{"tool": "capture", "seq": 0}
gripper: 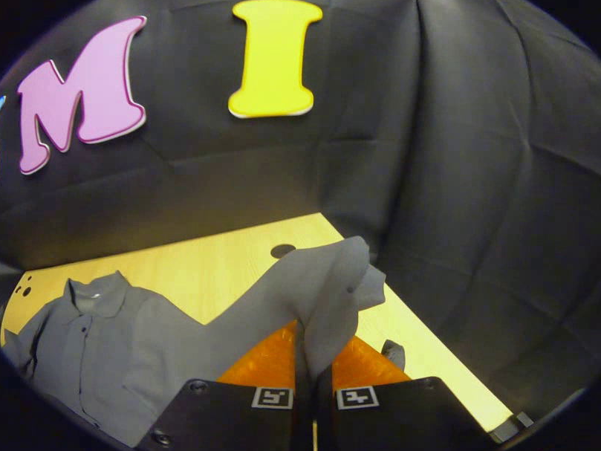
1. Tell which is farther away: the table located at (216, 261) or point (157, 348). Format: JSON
{"result": "table located at (216, 261)"}
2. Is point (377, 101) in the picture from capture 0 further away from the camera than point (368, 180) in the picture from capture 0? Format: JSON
{"result": false}
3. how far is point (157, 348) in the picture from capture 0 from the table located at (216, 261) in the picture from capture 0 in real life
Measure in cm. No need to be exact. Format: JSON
{"result_cm": 24}
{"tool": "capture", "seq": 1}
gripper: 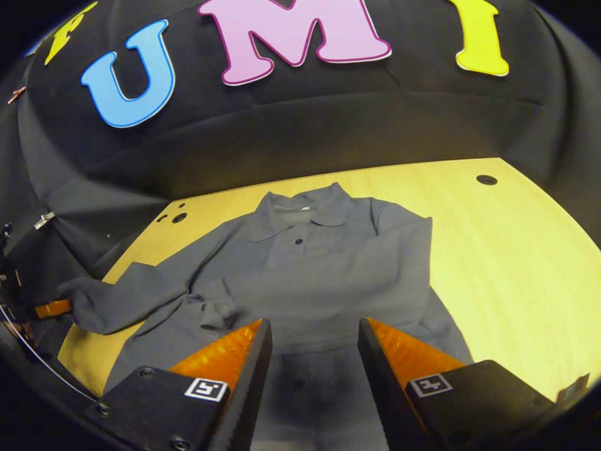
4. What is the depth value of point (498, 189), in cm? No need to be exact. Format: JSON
{"result_cm": 39}
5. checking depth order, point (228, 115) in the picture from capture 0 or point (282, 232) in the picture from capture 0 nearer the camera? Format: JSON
{"result": "point (228, 115) in the picture from capture 0"}
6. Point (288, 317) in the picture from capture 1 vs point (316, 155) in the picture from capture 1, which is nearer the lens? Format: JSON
{"result": "point (288, 317) in the picture from capture 1"}
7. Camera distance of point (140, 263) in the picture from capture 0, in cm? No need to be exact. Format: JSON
{"result_cm": 46}
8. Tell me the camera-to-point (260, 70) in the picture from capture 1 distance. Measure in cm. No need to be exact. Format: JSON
{"result_cm": 38}
